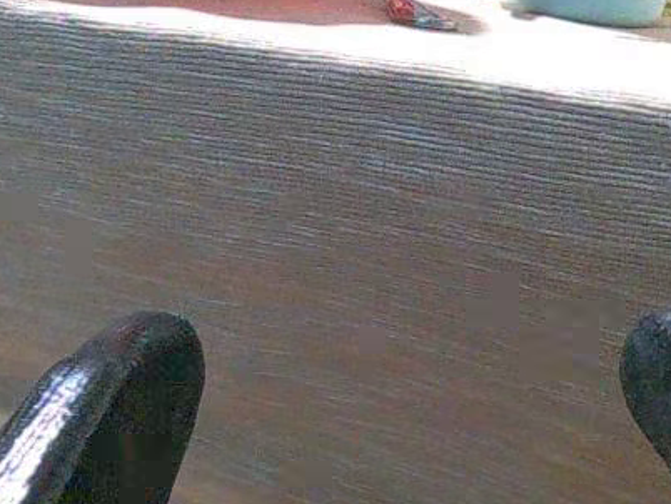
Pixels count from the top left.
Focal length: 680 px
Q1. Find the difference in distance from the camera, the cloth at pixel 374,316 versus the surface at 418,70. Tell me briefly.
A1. Roughly 2.4 centimeters.

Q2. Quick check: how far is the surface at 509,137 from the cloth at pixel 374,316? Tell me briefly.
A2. Close to 5.8 centimeters.

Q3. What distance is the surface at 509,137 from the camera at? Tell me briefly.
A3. About 14.6 centimeters from the camera.

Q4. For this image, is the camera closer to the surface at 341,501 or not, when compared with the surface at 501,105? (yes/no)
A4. No

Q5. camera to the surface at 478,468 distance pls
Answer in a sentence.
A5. It's 18.7 centimeters away.

